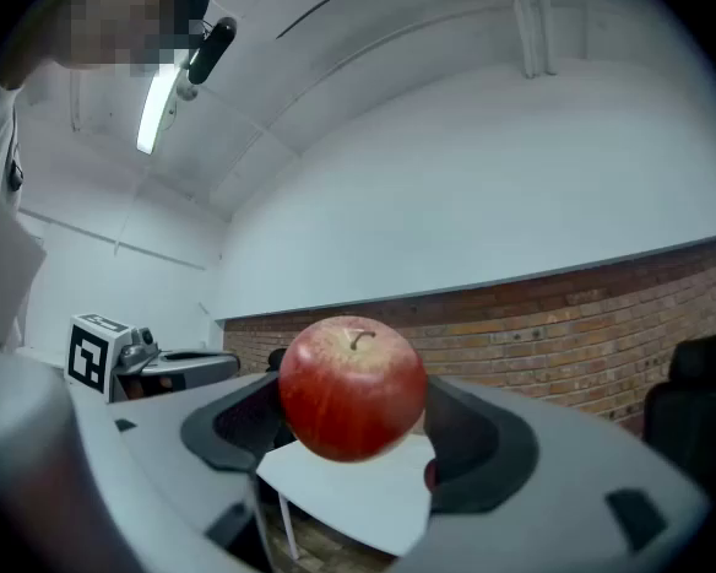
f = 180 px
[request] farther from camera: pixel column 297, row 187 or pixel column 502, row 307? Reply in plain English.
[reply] Probably pixel column 297, row 187.
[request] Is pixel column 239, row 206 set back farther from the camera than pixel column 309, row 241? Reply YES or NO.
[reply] YES.
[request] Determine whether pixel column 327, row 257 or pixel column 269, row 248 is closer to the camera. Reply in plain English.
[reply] Pixel column 327, row 257 is nearer.
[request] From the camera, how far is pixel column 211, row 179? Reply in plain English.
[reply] It's 1.89m away.
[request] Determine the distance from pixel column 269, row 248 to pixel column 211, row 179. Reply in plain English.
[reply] roughly 1.62m
